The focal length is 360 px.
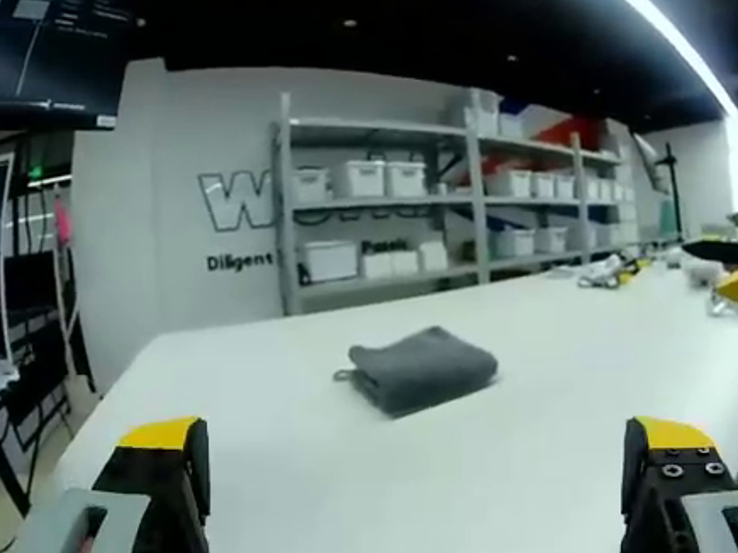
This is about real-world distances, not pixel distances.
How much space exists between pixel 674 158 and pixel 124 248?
370.3 cm

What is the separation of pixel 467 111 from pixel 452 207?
965 mm

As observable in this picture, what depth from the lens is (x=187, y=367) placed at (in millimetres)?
695

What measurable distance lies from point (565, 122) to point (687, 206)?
2.616 m

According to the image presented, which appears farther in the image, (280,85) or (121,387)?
(280,85)

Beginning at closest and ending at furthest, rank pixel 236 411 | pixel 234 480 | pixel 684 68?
pixel 234 480, pixel 236 411, pixel 684 68

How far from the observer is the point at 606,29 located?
2207 millimetres

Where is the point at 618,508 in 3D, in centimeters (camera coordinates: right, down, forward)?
(19.6, 19.5, 19.6)

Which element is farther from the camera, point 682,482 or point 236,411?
point 236,411

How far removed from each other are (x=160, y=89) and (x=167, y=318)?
173.3cm

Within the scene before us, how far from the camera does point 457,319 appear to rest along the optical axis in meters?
0.927

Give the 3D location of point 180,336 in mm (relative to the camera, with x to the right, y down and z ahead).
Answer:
(-573, 183, 975)

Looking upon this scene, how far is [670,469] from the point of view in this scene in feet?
0.207

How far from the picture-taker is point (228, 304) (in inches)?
103.41

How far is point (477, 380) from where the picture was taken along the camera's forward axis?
1.593 ft

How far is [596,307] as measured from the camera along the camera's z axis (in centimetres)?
85.4

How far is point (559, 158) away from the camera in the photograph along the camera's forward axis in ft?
11.365

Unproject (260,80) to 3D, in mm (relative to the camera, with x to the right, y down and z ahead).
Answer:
(-960, -1628, 2628)

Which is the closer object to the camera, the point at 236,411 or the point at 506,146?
the point at 236,411

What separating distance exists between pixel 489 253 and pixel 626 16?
2.751m

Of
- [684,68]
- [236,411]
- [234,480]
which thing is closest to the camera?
[234,480]

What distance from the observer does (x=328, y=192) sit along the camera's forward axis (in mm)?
2571

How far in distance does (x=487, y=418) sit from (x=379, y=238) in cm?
273.4
